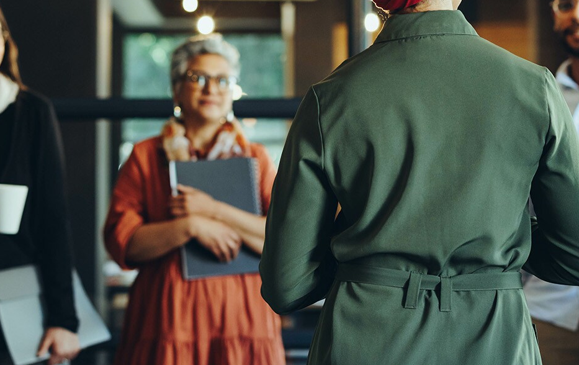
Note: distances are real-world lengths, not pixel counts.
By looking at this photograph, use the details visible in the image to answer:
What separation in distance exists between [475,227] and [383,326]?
0.17m

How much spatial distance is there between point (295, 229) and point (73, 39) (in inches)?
106

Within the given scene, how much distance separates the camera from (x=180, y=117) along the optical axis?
2517 mm

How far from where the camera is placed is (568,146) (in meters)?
1.25

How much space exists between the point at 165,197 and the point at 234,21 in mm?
1375

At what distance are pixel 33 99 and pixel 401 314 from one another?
1463mm

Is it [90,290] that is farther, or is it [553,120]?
[90,290]

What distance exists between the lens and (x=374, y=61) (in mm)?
1271

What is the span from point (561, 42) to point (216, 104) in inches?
34.5

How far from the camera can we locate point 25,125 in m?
2.42

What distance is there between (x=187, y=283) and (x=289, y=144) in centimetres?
112

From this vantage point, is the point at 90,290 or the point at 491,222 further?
the point at 90,290

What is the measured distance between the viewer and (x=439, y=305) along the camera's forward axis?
1.26 m

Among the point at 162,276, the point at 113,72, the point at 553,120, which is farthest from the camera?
the point at 113,72

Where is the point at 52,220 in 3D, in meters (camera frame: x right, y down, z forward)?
(-0.55, 0.09, 2.41)

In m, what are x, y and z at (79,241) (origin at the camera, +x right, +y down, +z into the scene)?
(-0.76, 0.21, 3.74)

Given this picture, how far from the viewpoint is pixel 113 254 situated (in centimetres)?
243

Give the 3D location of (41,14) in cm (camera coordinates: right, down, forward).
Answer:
(-95, -65, 390)

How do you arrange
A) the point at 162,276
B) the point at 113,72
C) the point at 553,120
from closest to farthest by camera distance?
the point at 553,120 < the point at 162,276 < the point at 113,72

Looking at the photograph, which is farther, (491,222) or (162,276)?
(162,276)

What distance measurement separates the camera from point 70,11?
3855mm

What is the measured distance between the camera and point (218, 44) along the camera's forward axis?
8.02ft

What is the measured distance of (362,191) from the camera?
50.0 inches
